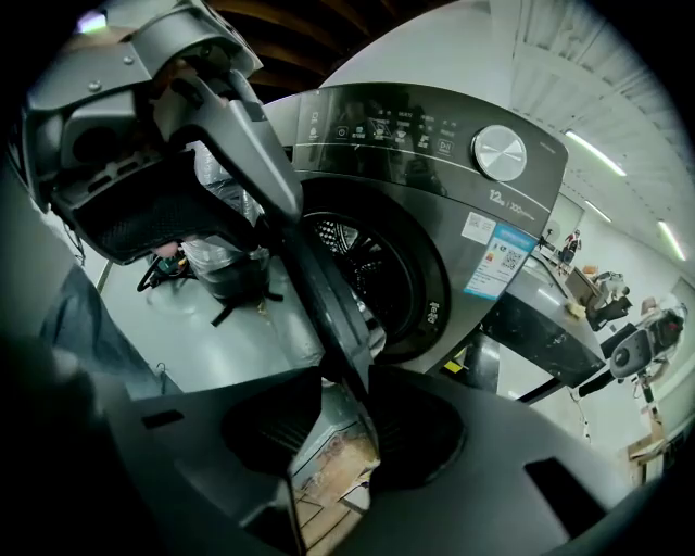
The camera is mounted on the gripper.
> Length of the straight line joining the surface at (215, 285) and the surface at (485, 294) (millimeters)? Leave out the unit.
1105
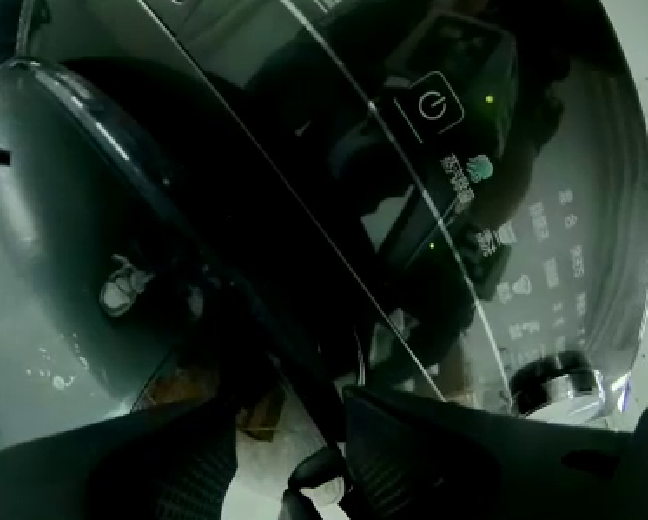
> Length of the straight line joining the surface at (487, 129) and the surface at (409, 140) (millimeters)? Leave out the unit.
26
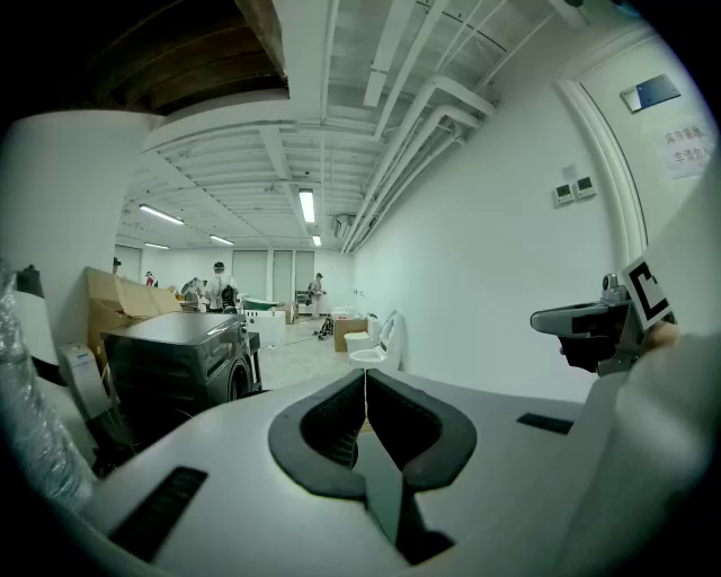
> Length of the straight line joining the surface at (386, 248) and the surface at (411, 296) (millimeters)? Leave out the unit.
1217
